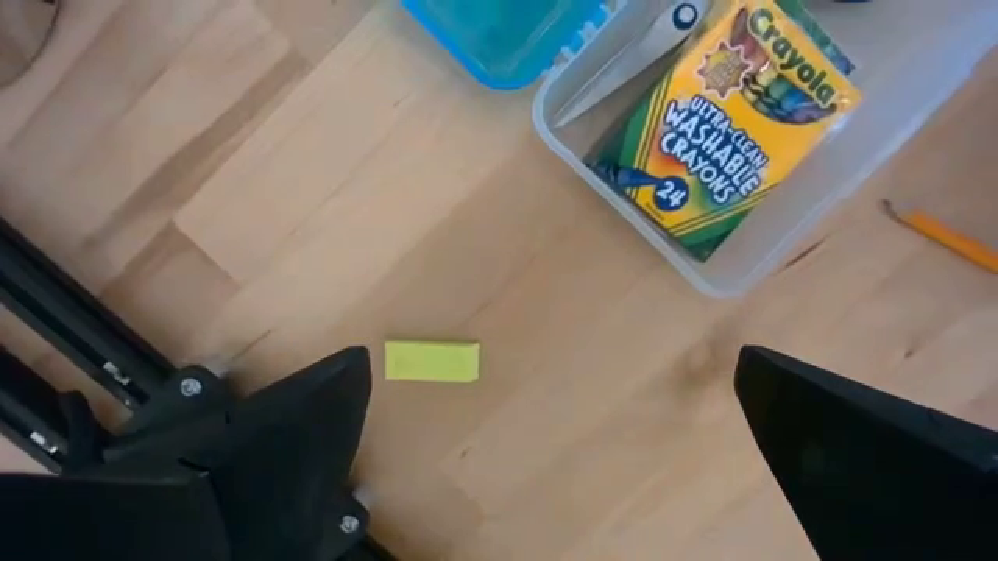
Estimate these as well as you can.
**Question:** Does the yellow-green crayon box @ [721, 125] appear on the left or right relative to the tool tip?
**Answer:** right

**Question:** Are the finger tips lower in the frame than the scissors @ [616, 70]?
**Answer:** yes

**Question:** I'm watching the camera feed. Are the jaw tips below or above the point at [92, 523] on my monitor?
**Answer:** above

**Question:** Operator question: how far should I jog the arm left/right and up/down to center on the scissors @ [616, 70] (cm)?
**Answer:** right by 4.4; up by 7.0

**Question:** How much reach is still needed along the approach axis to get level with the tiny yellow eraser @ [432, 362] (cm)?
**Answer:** 14.6

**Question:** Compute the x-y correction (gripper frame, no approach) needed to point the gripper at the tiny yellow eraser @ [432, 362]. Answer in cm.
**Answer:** left by 4.9; down by 7.6

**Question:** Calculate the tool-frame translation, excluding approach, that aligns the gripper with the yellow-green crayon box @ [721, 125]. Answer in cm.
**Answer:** right by 8.5; up by 4.7

